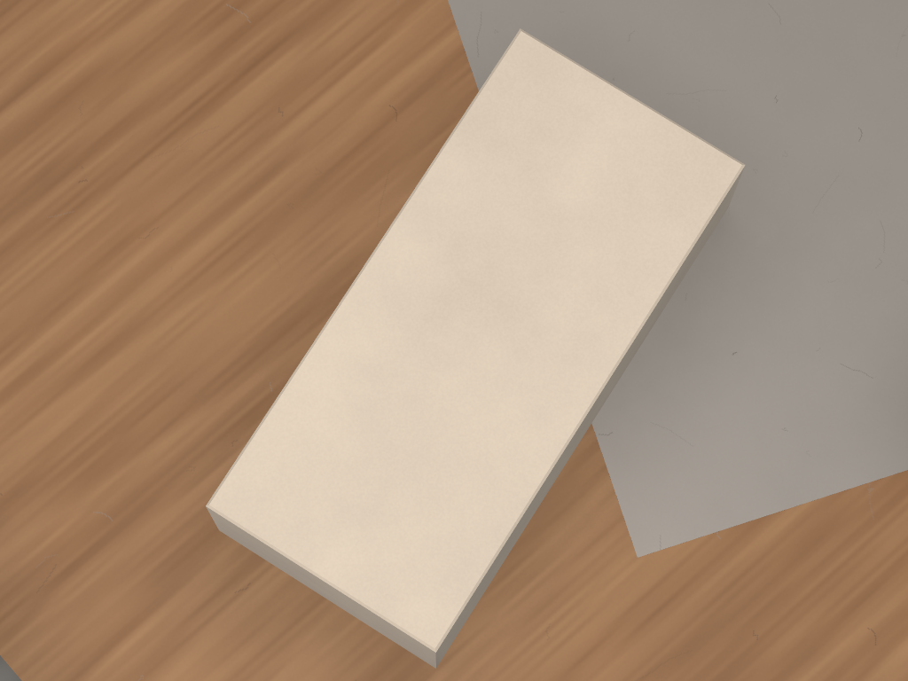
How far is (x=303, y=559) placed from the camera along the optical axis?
82.5 cm

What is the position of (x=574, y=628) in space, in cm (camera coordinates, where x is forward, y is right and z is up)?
(87.5, 3.8, -9.0)

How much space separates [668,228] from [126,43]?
19.6cm

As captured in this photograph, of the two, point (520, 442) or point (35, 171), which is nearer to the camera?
point (520, 442)

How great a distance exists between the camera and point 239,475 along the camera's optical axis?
2.723 feet

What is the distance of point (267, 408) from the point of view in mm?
889

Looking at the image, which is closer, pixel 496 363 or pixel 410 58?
pixel 496 363

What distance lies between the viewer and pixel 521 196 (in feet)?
2.78

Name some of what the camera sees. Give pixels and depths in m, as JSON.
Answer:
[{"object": "box", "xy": [475, 347], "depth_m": 0.838}]

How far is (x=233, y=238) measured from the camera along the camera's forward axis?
901 mm

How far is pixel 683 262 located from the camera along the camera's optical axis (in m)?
0.84

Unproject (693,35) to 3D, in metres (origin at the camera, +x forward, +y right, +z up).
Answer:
(0.915, 0.079, 0.100)

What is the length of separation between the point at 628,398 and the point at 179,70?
182 mm

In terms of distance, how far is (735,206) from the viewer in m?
0.90

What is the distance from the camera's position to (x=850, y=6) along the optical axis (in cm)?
91.8

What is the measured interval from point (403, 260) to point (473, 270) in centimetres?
2.2

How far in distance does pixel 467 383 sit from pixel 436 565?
5.6 centimetres

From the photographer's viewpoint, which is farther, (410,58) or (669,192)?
(410,58)
